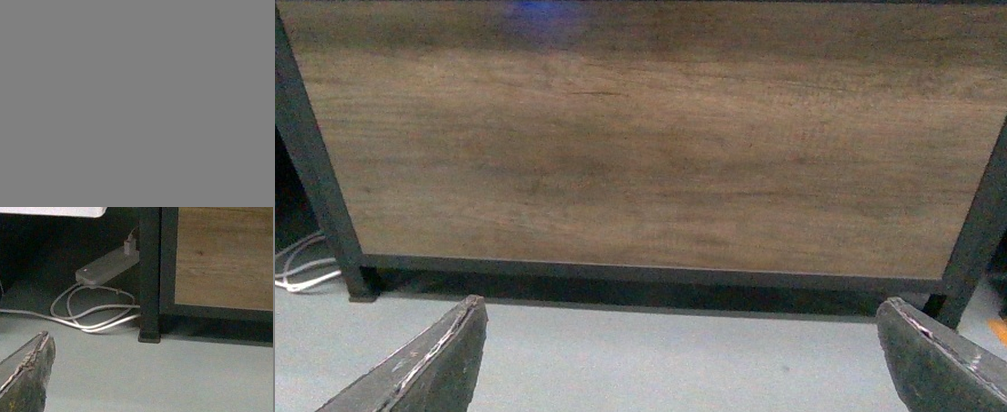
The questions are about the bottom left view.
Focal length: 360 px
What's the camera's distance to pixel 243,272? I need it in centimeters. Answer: 68.2
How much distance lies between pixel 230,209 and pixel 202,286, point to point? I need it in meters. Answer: 0.178
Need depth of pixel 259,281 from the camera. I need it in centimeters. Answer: 68.9
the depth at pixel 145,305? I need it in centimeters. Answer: 80.1
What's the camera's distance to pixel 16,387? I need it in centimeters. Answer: 8.3
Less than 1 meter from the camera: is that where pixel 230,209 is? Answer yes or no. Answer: yes
